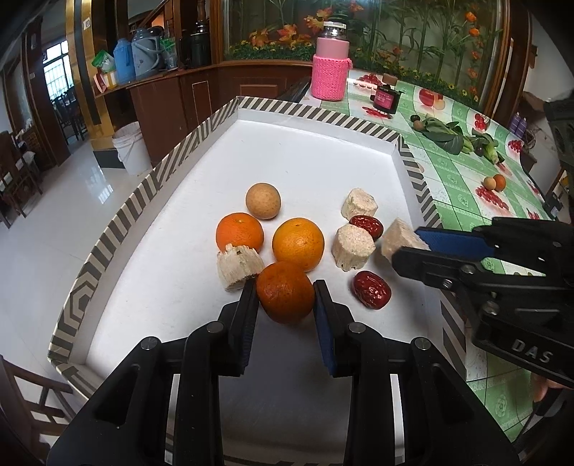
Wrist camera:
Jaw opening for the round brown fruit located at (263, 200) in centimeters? Approx. 2.5 cm
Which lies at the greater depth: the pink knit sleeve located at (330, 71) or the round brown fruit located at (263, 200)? The pink knit sleeve
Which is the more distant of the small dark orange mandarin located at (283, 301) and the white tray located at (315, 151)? The white tray
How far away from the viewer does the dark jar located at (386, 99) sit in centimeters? Approx. 37.9 cm
